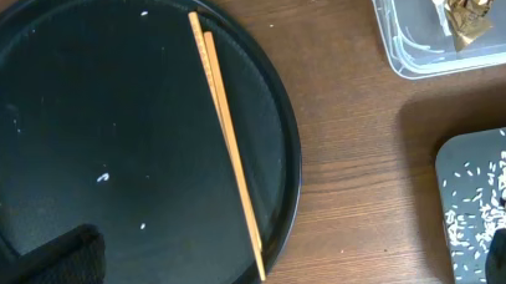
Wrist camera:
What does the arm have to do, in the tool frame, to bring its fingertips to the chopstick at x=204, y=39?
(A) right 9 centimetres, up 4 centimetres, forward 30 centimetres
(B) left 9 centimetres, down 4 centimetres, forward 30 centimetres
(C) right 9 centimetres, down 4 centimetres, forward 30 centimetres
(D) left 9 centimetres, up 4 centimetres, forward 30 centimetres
B
